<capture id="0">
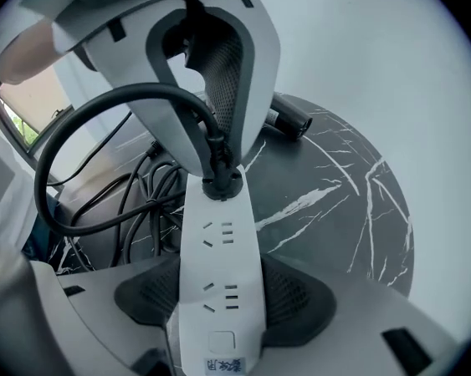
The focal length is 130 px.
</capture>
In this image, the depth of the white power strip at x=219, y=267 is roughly 0.077 m.
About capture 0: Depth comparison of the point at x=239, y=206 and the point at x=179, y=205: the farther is the point at x=179, y=205.
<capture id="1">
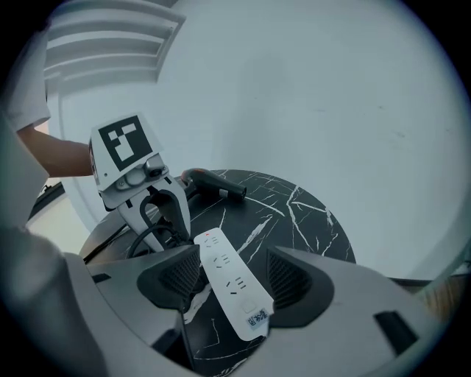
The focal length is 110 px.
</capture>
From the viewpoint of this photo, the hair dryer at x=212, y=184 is 0.326 m away.
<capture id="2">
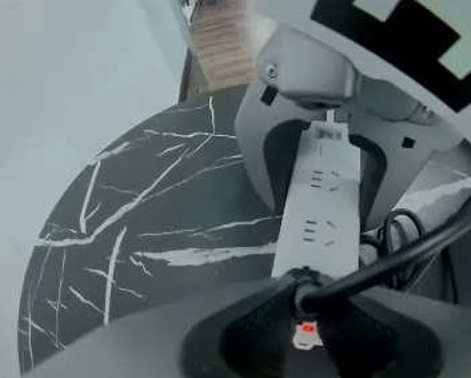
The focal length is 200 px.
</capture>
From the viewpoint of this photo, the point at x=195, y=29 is 2.147 m away.
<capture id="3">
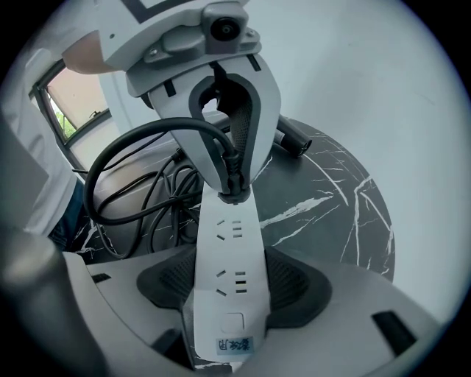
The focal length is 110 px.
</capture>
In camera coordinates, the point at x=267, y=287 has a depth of 0.064 m.
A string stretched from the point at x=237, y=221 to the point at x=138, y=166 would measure 0.256 m.
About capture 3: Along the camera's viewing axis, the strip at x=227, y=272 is 0.074 m out.
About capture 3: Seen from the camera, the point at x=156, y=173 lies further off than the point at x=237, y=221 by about 0.080 m.
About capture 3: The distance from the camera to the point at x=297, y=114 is 0.384 m.
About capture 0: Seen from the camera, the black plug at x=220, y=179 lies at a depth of 0.089 m.
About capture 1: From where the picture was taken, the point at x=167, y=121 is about 0.766 m away.
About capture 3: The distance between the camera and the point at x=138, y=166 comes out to 0.203 m.
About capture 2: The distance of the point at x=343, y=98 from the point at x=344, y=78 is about 0.007 m.
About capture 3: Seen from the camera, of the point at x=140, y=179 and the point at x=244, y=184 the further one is the point at x=140, y=179.
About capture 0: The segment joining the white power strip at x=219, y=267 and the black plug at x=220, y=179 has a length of 0.062 m.
